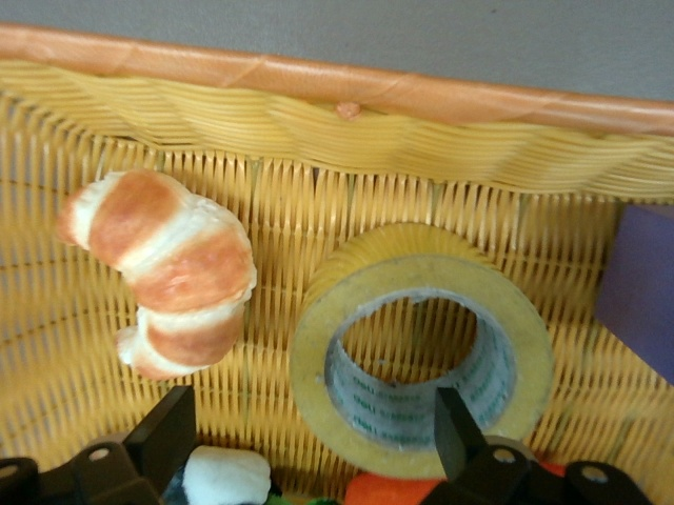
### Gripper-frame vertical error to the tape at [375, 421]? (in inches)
Down 0.9 in.

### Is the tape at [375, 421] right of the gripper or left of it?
Right.

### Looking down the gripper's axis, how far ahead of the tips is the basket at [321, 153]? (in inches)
~1.0 in.

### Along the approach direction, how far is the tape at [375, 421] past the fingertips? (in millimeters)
~36 mm.

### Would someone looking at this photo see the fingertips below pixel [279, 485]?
No.

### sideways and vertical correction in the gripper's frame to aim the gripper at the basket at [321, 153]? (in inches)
Right 0.1 in / up 4.2 in.

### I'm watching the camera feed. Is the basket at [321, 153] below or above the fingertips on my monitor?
Above.

